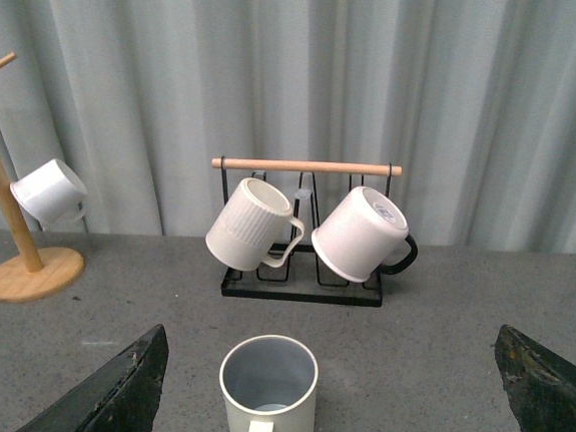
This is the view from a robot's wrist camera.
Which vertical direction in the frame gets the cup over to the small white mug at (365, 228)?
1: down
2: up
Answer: 2: up
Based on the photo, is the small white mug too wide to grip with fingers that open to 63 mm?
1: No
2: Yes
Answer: 2: Yes
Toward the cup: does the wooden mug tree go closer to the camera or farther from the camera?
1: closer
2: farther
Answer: 1: closer
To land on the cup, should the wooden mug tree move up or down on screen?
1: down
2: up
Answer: 1: down
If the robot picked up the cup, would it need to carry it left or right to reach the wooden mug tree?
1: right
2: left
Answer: 2: left
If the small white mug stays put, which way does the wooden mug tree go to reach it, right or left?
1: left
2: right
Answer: 2: right
